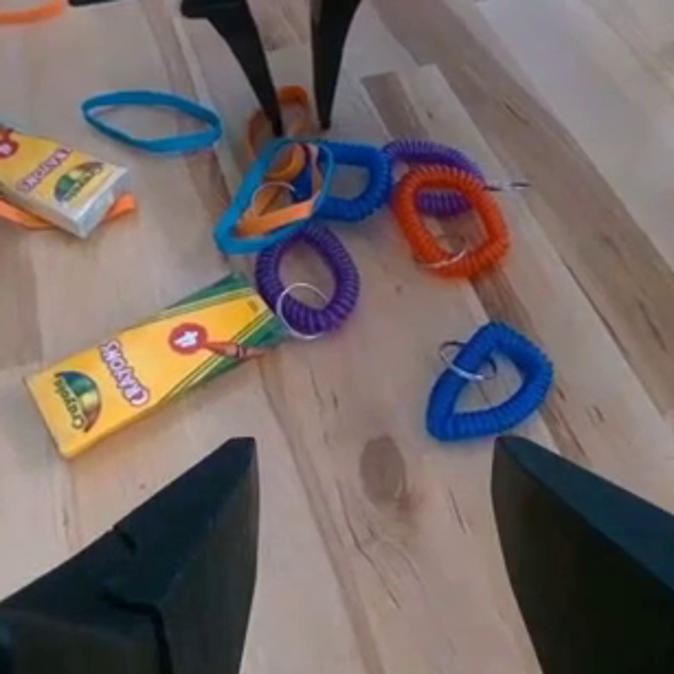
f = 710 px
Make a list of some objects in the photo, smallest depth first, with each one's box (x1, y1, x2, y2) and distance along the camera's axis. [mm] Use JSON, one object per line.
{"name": "blue rubber band", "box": [426, 323, 553, 441], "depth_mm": 265}
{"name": "yellow crayon box", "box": [26, 274, 285, 457], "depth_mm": 267}
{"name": "purple coiled wristband", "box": [255, 222, 360, 336], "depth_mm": 295}
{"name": "orange rubber band", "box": [391, 167, 509, 279], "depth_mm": 312}
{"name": "orange rubber band", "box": [235, 145, 325, 237], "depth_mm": 318}
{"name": "blue rubber band", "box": [213, 138, 334, 255], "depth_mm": 320}
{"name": "purple coiled wristband", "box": [384, 138, 483, 217], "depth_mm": 345}
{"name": "blue rubber band", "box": [81, 90, 222, 154], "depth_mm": 354}

